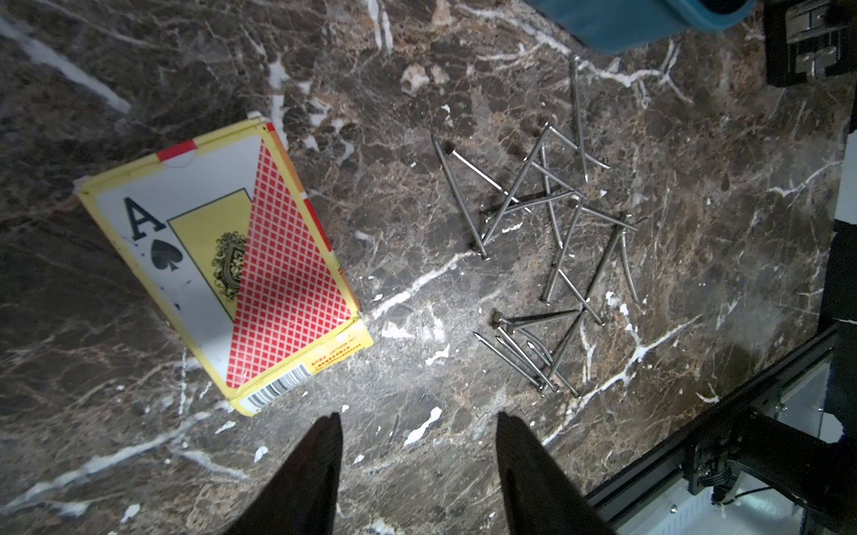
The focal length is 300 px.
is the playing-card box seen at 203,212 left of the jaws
yep
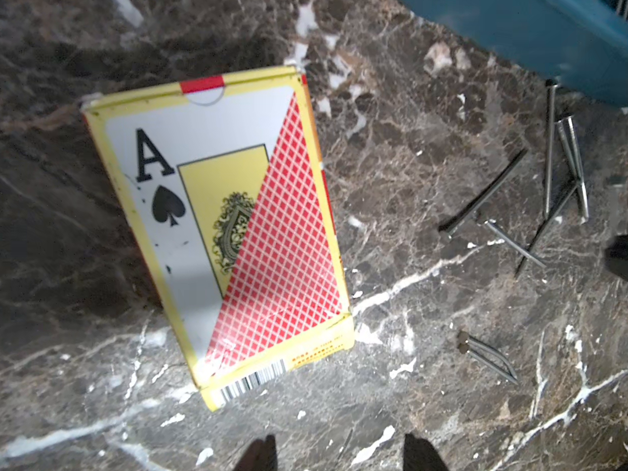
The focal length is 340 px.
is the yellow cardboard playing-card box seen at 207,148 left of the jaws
yep
